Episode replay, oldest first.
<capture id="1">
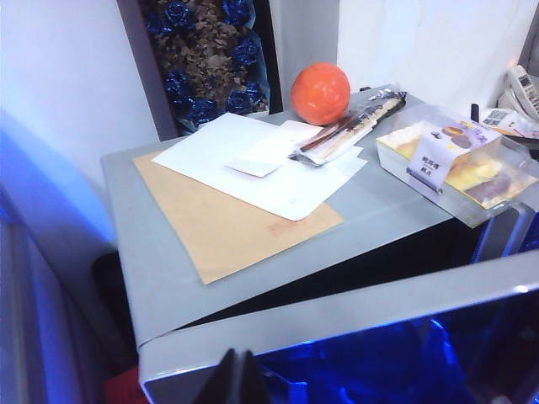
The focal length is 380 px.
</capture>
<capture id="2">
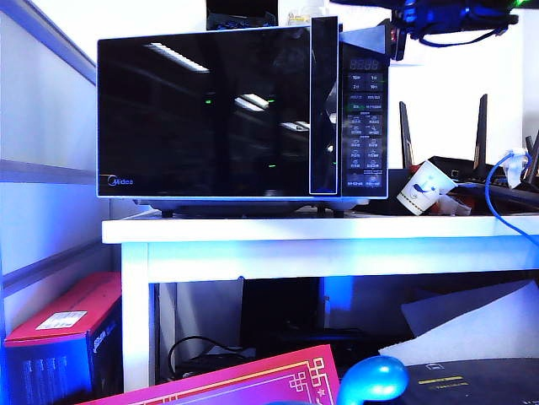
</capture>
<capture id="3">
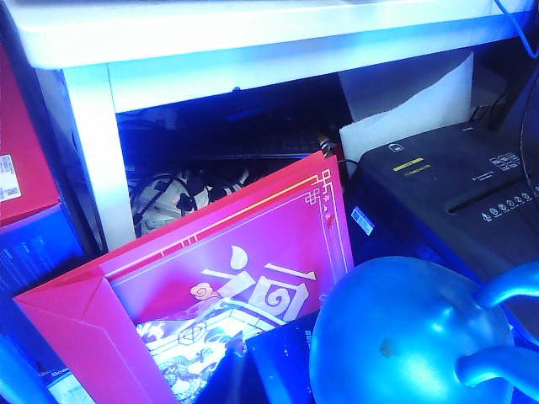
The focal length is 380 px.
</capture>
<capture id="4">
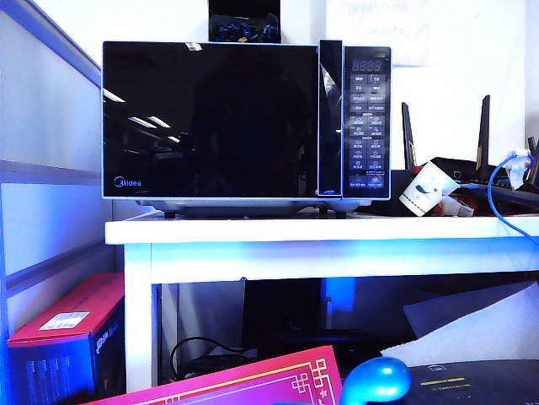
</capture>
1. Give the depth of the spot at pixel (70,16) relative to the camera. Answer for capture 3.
Around 31.6 cm
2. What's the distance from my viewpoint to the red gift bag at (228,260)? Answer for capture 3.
Around 49.5 cm
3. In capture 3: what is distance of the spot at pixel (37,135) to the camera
Around 42.9 cm
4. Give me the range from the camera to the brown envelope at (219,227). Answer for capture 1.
Around 36.4 cm
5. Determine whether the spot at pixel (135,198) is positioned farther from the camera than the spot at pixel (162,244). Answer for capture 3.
Yes
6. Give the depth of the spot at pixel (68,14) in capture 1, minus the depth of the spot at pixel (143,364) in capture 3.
13.1 cm
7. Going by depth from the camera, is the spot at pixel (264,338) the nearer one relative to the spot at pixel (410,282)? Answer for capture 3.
No
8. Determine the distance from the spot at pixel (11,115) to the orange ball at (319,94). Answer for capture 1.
Around 53.9 cm
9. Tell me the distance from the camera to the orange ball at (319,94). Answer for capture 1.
Around 46.8 cm
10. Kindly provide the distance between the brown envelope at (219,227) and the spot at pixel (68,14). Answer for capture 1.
Around 49.9 cm
